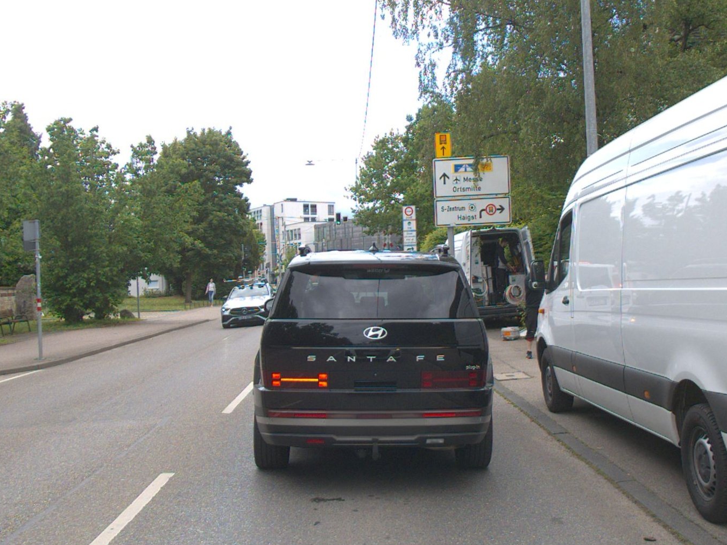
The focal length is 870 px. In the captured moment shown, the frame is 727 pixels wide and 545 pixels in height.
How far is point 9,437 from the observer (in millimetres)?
9127

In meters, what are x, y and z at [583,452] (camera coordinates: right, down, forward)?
(1.91, 1.49, 7.53)

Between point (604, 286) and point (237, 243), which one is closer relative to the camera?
point (604, 286)

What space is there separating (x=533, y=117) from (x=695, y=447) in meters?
14.8

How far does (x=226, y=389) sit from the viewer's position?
11921 mm

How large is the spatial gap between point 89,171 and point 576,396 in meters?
26.9

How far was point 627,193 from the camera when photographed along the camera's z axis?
693 centimetres

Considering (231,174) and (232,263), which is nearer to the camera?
(231,174)

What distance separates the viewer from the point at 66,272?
104 ft

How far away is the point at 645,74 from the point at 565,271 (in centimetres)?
1125

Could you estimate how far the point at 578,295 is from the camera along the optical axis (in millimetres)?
8295

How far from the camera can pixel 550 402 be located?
1013 cm

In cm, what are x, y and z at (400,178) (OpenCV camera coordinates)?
(279, -674, 6541)

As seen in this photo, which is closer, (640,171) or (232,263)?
(640,171)

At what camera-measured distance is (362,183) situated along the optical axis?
6232cm

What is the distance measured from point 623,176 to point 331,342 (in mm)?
2749

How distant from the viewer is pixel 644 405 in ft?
21.4

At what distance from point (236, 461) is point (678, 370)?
3.64 m

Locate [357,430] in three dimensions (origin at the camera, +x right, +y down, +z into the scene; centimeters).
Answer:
(-4, 105, 604)

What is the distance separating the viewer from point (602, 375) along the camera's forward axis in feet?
24.5

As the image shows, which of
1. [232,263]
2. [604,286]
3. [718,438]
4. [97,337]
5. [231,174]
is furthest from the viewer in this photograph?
[232,263]

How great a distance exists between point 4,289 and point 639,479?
47.5m

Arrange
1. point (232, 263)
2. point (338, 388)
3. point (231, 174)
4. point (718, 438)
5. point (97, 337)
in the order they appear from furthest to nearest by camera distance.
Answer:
1. point (232, 263)
2. point (231, 174)
3. point (97, 337)
4. point (338, 388)
5. point (718, 438)
